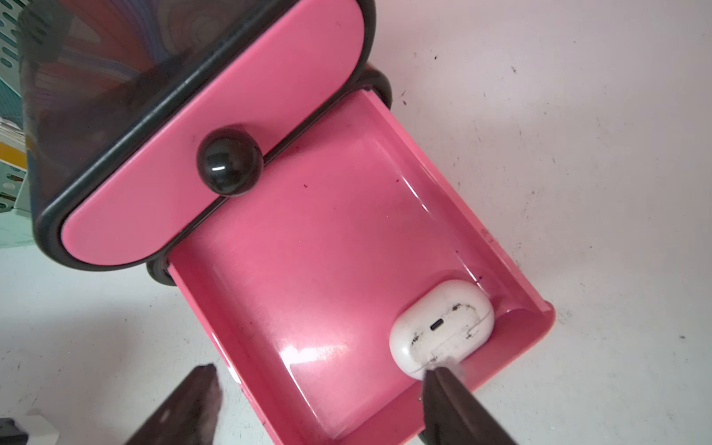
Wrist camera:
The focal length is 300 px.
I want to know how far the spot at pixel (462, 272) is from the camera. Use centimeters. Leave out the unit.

21.0

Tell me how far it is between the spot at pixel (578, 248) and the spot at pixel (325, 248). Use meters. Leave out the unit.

0.184

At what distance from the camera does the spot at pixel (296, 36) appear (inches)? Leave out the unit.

5.1

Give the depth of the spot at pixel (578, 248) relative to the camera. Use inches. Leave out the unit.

9.2

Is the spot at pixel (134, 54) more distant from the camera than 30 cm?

No

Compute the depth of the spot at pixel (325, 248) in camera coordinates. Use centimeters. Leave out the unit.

21.6

